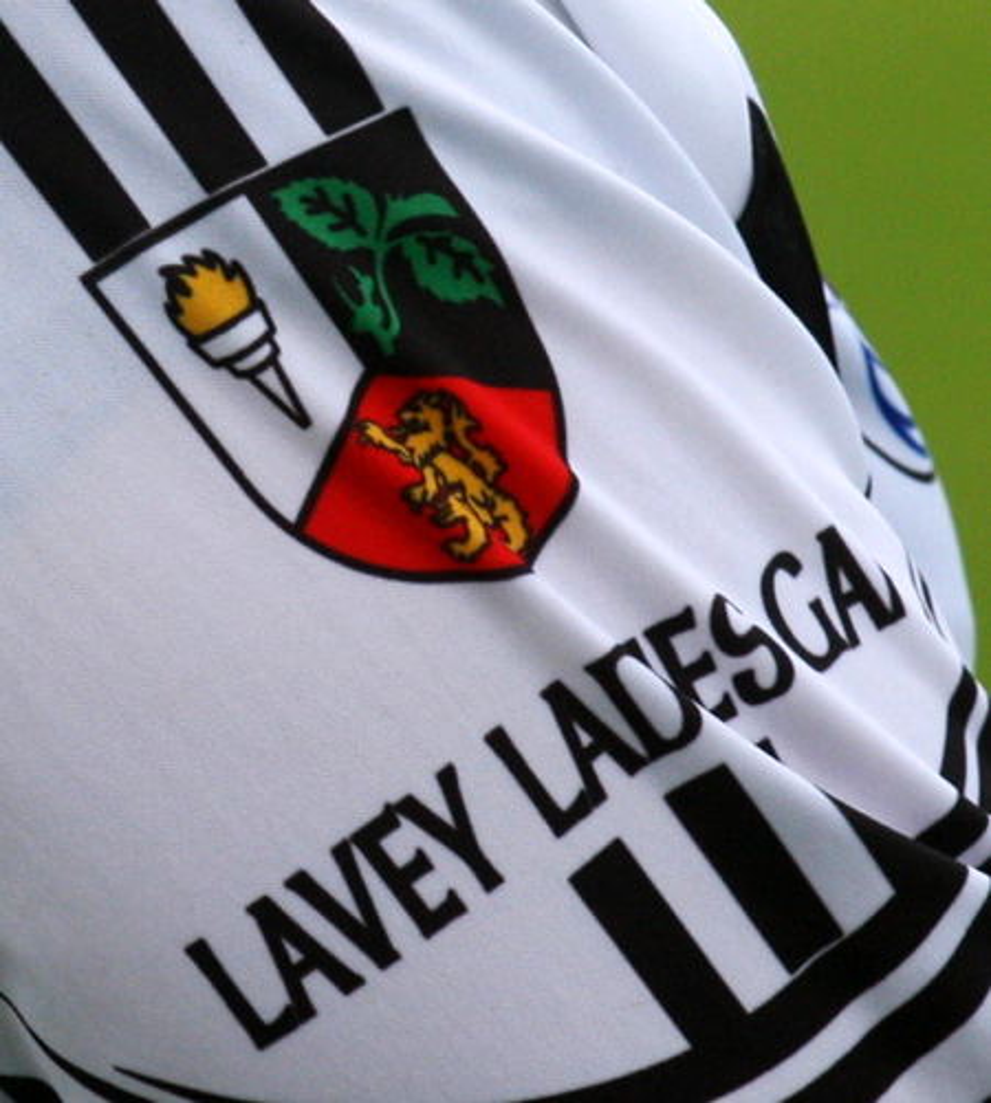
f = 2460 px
The shield-shaped badge at (355, 357) is at a depth of 42.5 centimetres.
The distance from the camera to the spot at pixel (421, 868) is 41.8 centimetres.
Seen from the camera, the spot at pixel (674, 769) lies at a depth of 42.6 centimetres.
